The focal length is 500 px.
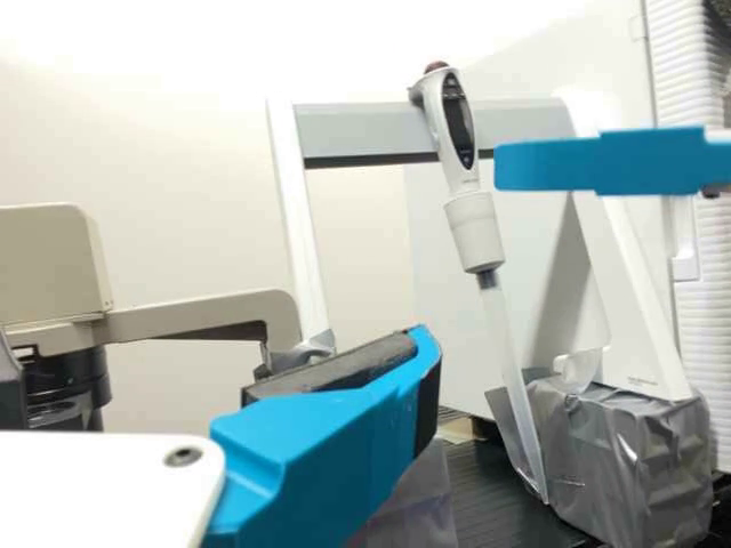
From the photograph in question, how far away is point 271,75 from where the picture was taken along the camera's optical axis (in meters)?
1.15

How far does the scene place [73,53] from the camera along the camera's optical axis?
41.09 inches

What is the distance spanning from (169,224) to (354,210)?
441mm

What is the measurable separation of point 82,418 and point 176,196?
900mm

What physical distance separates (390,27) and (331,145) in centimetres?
97.2

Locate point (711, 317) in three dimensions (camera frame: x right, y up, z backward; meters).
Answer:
(0.289, -0.037, -0.423)

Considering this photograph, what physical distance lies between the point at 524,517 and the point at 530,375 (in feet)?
0.46

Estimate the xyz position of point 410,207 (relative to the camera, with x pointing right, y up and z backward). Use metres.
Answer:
(0.067, 0.100, -0.738)

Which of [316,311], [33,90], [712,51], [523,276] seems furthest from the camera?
[33,90]

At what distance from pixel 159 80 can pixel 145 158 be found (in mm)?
173

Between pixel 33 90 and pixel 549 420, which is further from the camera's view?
pixel 33 90

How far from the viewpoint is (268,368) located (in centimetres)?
34.6

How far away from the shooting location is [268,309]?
13.30 inches

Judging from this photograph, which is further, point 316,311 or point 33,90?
point 33,90

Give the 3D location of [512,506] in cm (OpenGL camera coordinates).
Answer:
(14.3, -22.7, -49.2)

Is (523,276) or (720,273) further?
(523,276)

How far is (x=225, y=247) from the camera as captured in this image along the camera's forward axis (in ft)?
3.64

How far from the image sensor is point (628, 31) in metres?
0.44

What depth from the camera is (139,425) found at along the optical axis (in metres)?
1.14

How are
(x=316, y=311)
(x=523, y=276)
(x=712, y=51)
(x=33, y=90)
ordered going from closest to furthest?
(x=316, y=311) → (x=712, y=51) → (x=523, y=276) → (x=33, y=90)

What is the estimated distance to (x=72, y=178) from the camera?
40.57 inches

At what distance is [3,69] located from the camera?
100.5 cm

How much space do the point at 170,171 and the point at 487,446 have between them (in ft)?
2.78
